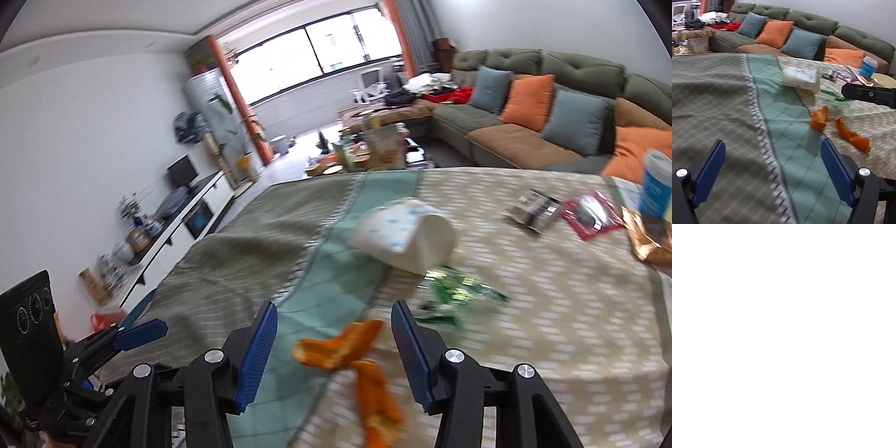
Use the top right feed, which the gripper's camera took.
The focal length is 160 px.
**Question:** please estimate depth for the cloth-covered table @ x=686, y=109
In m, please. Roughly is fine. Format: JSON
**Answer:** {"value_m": 0.19}

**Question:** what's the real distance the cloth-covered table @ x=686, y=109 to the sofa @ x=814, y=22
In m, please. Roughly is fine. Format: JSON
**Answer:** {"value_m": 1.80}

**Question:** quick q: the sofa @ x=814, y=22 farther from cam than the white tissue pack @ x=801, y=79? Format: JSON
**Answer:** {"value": true}

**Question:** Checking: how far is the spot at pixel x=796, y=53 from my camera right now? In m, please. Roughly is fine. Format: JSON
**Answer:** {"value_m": 1.55}

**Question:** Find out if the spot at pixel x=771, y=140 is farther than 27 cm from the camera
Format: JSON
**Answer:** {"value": false}

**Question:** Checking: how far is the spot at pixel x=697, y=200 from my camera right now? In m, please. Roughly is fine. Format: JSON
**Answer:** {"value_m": 0.06}

